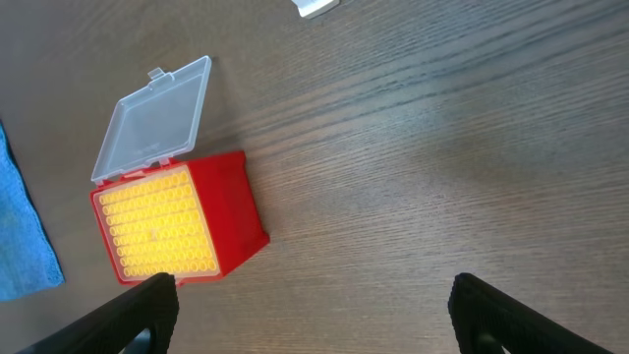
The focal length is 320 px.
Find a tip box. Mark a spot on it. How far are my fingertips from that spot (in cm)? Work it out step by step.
Where the fingertips would meet: pixel (313, 278), depth ≈ 9.9 cm
Tip box: pixel (168, 226), depth ≈ 23.7 cm
Ahead = object depth − fingertip depth = 23.7 − 9.9 = 13.8 cm
Right of the fingertips ≈ -10.6 cm
Down from the fingertips ≈ 0.5 cm
Distance = √(ahead² + right² + down²) = √(13.8² + (-10.6)² + 0.5²) = 17.4 cm
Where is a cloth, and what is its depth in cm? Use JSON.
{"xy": [20, 236], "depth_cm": 46.4}
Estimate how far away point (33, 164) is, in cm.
41.4
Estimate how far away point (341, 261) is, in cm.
24.6
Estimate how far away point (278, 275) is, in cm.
27.5
